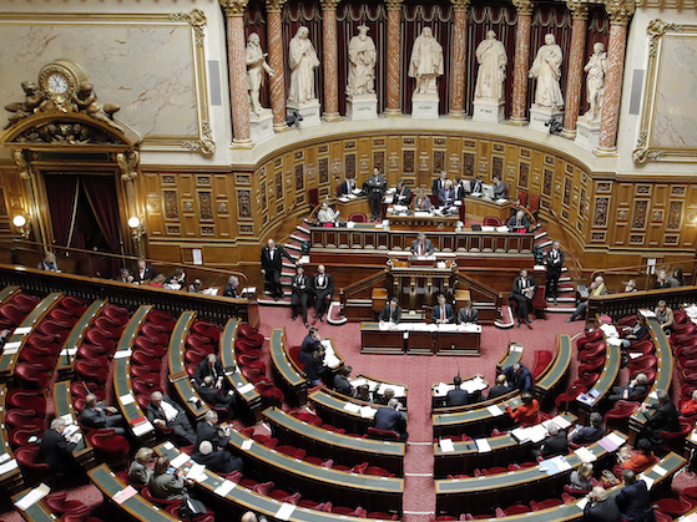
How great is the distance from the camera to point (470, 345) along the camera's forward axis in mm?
19215

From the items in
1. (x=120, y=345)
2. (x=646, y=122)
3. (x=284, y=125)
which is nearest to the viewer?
(x=120, y=345)

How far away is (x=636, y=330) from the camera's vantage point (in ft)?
59.4

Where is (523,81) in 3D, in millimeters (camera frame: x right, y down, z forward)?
(6048, -6157, 26385)

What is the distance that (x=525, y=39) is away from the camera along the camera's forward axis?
25.9m

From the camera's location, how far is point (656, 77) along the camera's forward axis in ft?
68.5

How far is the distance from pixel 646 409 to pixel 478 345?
6.01 meters

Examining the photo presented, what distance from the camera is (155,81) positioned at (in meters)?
22.4

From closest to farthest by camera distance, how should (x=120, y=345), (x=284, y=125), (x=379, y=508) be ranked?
(x=379, y=508), (x=120, y=345), (x=284, y=125)

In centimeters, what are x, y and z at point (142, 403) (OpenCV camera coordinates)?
(-396, 278, 1531)

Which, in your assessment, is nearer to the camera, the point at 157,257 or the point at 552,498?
the point at 552,498

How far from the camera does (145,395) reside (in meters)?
15.6

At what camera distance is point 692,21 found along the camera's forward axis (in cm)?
2035

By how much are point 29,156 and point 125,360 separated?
921 cm

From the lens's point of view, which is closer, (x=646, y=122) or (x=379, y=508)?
(x=379, y=508)

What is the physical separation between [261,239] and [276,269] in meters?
1.51

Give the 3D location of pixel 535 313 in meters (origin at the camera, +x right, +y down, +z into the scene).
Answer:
(5.33, 1.49, 21.41)

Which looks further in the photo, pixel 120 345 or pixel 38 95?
pixel 38 95

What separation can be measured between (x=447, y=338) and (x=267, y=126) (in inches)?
392

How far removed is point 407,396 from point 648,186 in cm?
1030

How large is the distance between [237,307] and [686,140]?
1329cm

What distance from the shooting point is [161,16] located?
21.8 metres

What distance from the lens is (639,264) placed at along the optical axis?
73.7 feet
